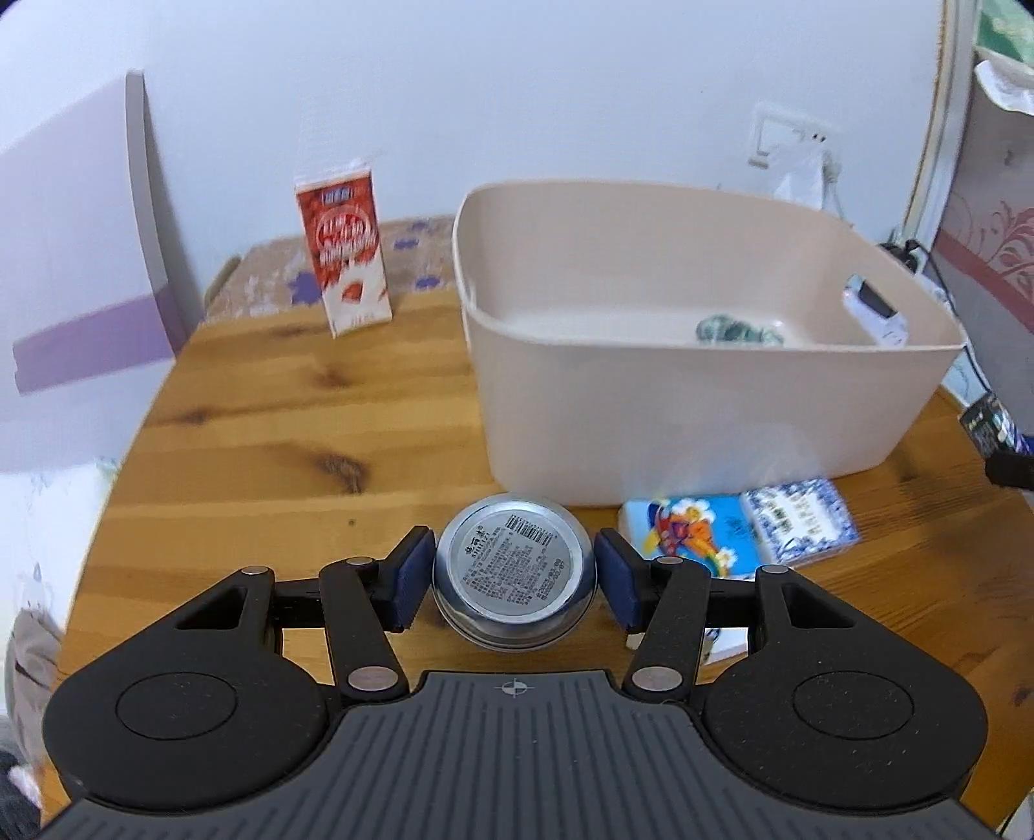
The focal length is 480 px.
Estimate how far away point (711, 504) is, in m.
0.225
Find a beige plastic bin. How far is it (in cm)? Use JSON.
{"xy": [587, 284], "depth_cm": 35.1}
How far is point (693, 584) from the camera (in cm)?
8.9
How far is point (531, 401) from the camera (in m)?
0.184
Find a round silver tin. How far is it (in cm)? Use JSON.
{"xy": [515, 567], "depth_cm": 12.7}
